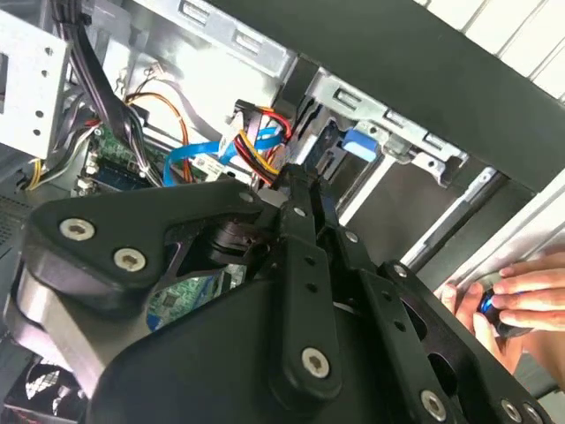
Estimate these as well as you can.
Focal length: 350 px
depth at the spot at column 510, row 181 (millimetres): 164
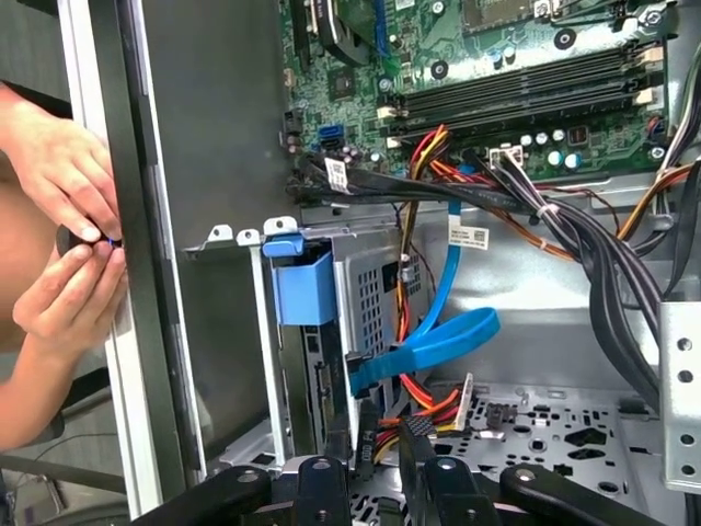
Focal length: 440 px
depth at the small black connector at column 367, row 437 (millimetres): 162
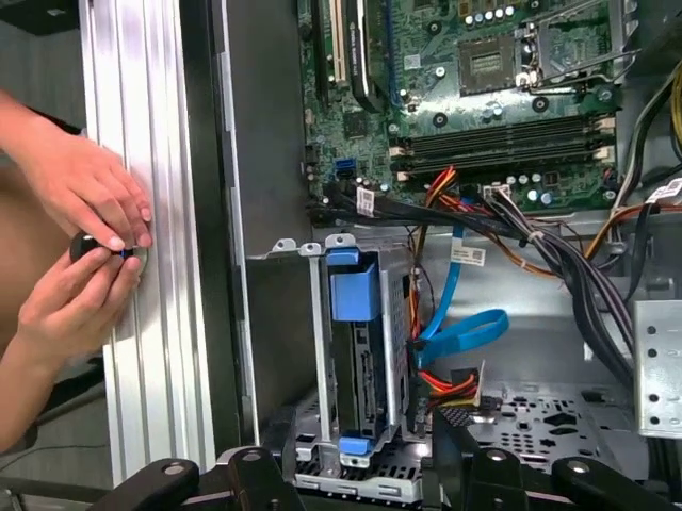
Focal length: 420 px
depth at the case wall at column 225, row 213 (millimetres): 241
